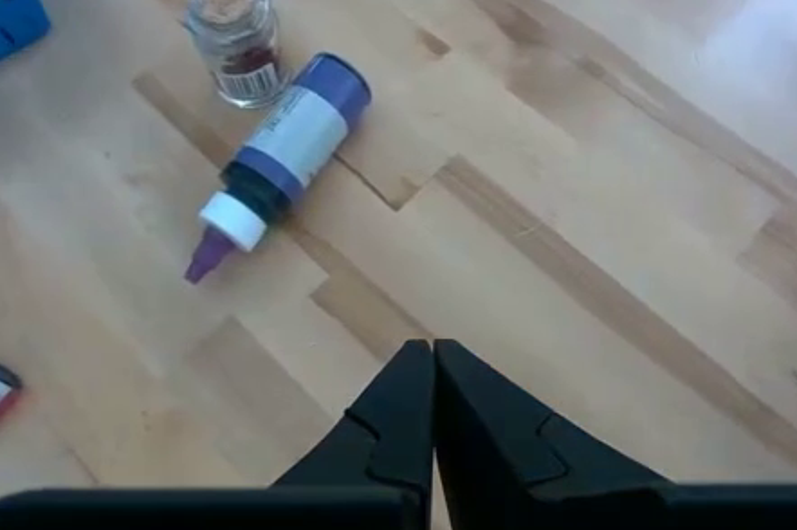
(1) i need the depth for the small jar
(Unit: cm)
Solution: approx. 24.9 cm
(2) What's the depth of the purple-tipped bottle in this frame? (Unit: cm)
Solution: approx. 25.5 cm
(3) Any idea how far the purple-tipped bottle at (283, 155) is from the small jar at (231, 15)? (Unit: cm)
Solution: approx. 6.3 cm
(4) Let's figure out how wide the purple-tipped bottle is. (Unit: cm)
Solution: approx. 3.4 cm
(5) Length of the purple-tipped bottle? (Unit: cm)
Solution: approx. 12.0 cm
